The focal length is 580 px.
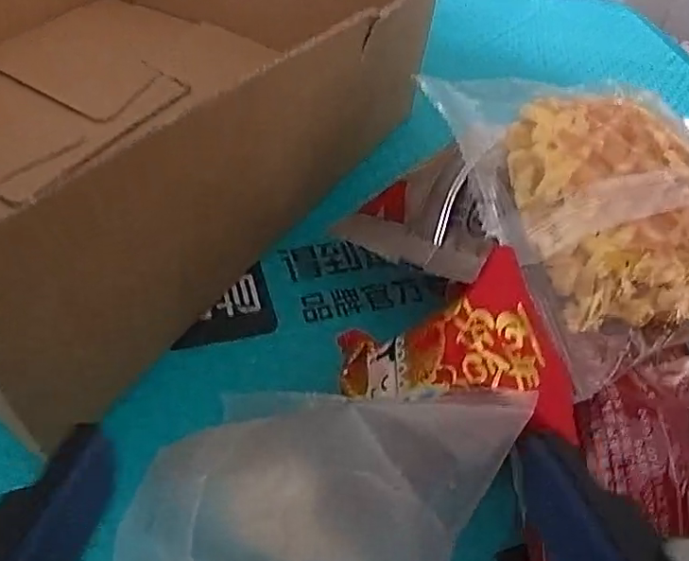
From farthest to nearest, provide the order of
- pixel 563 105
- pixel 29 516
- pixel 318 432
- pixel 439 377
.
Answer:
1. pixel 563 105
2. pixel 439 377
3. pixel 318 432
4. pixel 29 516

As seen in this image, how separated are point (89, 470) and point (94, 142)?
0.614 feet

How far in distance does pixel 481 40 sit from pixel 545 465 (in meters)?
0.319

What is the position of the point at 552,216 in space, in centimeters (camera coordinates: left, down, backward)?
(-5.9, -1.8, -15.6)

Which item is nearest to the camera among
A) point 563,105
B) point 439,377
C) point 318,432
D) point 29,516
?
point 29,516

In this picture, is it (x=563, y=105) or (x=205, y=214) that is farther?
(x=563, y=105)

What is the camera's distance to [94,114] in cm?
24.7

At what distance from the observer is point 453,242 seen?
16.8 cm

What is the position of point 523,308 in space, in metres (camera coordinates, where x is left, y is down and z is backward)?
(-0.043, 0.007, -0.136)

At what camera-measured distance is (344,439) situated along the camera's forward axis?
0.342 ft

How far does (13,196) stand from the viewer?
0.208m

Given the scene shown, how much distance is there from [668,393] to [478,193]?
8.0cm

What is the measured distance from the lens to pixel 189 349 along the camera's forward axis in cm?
18.0

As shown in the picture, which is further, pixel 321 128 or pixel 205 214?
pixel 321 128

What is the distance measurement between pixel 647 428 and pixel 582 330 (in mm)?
32

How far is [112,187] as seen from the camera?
4.40 inches

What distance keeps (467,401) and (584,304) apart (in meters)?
0.053

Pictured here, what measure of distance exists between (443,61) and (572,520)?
29.3cm

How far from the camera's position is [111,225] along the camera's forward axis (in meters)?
0.119

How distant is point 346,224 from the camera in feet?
0.646

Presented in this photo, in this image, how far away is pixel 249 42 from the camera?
0.310 m

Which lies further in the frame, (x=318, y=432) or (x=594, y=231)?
(x=594, y=231)

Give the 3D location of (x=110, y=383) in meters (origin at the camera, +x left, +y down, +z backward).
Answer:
(0.066, 0.029, -0.153)
